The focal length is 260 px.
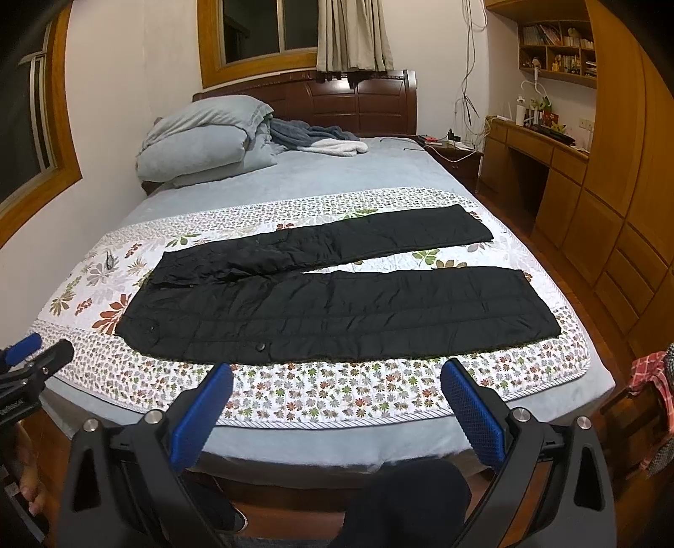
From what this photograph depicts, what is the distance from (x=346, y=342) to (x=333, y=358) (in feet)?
0.11

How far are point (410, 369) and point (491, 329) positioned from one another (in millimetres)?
167

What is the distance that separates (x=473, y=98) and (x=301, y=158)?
1713 mm

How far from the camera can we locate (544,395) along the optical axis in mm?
303

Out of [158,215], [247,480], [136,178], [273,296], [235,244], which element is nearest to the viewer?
[247,480]

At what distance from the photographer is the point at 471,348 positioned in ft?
1.26

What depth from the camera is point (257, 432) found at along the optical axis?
32.9 centimetres

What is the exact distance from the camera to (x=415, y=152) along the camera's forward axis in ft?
4.57

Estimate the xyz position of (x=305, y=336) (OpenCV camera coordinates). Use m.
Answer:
(-0.053, 0.083, 0.436)

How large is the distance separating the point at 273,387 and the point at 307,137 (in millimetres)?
1501

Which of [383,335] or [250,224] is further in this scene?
[250,224]

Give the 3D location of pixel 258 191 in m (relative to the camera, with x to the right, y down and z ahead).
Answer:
(-0.338, -0.420, 1.042)

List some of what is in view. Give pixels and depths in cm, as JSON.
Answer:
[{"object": "headboard", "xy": [358, 101], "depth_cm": 161.6}, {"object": "wooden desk", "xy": [531, 148], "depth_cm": 128.9}, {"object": "crumpled blanket", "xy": [312, 135], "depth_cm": 143.4}]

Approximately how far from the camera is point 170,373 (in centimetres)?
39.1

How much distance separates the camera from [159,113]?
5.109 ft

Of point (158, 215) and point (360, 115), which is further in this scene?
point (360, 115)

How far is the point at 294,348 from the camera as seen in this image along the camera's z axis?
41.8cm

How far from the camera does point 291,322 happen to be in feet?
1.51
